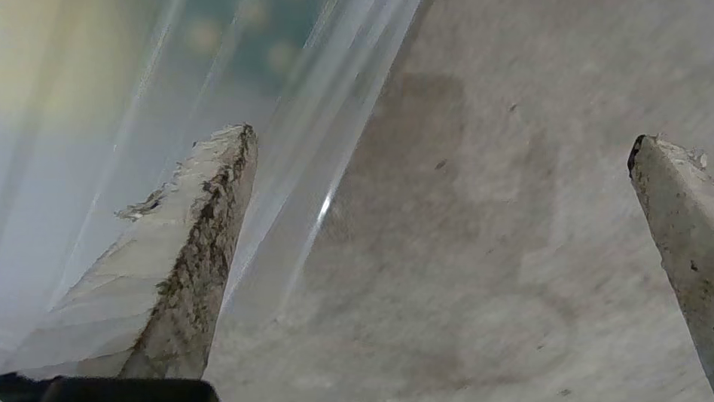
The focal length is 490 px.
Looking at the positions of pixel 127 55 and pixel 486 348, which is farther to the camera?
pixel 486 348

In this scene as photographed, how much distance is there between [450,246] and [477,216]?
0.02 meters

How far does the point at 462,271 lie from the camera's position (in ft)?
0.84

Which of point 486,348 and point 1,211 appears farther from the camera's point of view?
point 486,348

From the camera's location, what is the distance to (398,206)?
23.3cm

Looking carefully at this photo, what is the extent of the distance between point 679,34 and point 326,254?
0.19 m

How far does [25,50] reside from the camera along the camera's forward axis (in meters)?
0.19

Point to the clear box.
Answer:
(147, 54)

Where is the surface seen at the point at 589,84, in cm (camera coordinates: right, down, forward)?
(9.9, -4.9, 19.4)

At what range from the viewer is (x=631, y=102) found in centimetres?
19.8

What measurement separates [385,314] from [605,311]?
0.423ft

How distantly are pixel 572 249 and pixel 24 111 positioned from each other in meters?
0.26

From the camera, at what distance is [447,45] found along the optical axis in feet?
0.61

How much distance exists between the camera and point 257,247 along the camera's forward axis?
24.5cm

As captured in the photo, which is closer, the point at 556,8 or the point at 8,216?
the point at 556,8

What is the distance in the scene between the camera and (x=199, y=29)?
7.29 inches

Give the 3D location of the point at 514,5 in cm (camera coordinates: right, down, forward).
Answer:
(6.1, -7.5, 17.8)

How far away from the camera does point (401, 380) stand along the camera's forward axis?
0.31 meters
